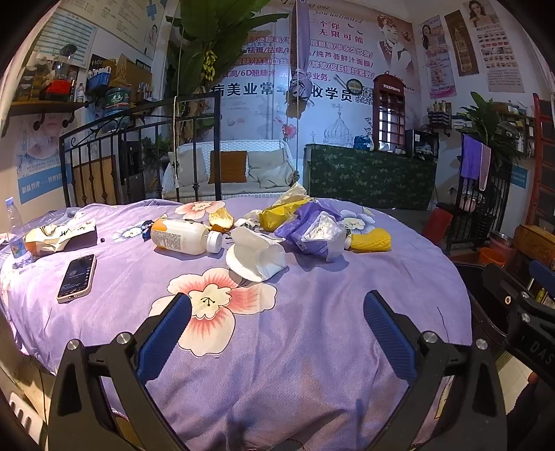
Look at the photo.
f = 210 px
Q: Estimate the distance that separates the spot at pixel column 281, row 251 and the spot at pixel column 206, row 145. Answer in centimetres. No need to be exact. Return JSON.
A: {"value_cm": 201}
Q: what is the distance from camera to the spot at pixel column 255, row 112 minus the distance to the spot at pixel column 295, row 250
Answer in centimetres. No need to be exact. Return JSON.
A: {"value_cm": 209}
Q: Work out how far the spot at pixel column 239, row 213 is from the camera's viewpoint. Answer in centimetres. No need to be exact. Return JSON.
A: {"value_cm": 59}
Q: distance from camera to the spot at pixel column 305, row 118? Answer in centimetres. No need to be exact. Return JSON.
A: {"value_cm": 256}
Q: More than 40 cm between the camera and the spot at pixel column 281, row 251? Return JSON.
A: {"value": false}
